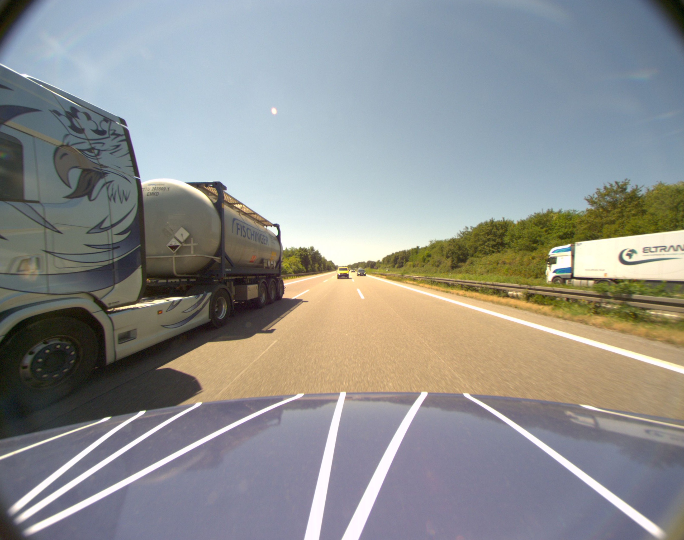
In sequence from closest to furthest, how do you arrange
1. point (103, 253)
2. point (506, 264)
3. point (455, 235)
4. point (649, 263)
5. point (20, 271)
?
point (20, 271), point (103, 253), point (649, 263), point (506, 264), point (455, 235)

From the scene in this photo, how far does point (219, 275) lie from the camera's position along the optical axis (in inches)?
263

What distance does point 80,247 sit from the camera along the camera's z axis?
3148mm

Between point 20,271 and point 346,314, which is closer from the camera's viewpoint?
point 20,271

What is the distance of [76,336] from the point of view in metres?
3.04

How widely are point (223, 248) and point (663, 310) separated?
10.9m

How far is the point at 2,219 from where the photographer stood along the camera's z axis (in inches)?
95.8

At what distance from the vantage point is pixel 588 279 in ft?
61.5

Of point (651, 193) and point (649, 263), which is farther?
point (651, 193)

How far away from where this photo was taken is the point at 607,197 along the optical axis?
34.6m

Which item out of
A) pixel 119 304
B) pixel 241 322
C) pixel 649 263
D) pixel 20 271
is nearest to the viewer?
pixel 20 271

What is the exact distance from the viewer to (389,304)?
1079 centimetres

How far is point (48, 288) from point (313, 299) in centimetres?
1066

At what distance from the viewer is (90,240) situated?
129 inches

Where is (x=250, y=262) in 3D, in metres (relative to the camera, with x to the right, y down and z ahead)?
(-3.48, -0.38, 9.03)

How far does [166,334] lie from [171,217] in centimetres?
298

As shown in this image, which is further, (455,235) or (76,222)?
(455,235)

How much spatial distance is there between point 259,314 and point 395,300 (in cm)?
652

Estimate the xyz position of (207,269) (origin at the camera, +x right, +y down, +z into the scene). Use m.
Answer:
(-3.71, -0.10, 6.56)

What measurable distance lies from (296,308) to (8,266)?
8.30 m

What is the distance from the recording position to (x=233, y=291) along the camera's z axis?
8.20 metres

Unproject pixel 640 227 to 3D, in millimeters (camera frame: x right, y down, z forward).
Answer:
(31719, -4803, 25655)

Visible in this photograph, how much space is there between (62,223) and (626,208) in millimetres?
51542
